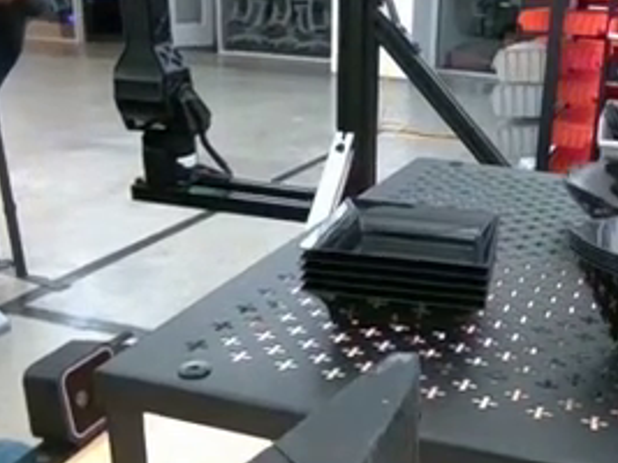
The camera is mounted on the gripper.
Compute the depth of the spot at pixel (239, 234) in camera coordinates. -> 10.5 ft.
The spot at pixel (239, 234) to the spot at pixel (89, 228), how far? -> 1.9 ft.
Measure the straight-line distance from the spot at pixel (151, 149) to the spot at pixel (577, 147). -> 7.2 ft.
